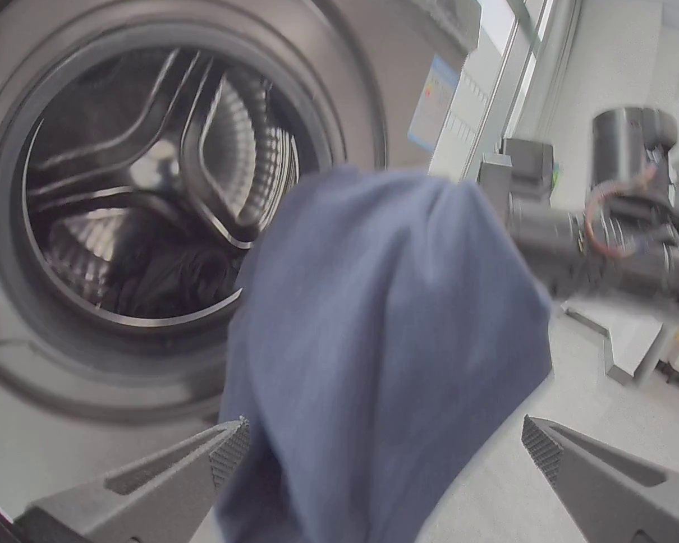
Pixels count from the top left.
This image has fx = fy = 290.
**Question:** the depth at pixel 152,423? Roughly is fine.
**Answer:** about 287 millimetres

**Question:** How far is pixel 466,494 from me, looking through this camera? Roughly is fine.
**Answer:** about 496 millimetres

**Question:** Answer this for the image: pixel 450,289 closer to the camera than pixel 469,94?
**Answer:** yes

